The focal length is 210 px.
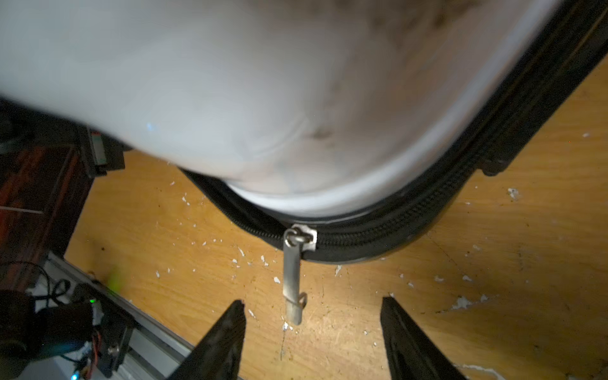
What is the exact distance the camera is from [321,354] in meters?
0.193

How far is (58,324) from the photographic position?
312 mm

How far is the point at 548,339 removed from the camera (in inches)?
5.35

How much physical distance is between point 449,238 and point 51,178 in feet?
2.653

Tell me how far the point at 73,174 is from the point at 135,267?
0.387 metres

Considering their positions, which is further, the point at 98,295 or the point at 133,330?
the point at 98,295

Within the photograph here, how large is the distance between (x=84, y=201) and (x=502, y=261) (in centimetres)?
74.5

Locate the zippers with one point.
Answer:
(395,236)

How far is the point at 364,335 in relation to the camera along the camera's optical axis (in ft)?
0.595

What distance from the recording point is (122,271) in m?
0.367

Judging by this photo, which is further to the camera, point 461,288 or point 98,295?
point 98,295

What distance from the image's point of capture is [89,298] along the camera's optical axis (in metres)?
0.365

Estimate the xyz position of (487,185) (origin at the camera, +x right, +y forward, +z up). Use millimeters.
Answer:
(148, 171, 3)

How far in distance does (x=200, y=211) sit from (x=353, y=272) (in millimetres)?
238

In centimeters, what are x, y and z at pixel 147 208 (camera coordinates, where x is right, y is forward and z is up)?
(-28.0, 38.4, -3.2)

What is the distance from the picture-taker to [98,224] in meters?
0.447

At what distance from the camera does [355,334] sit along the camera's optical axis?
0.185m

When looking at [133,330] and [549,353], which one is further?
[133,330]
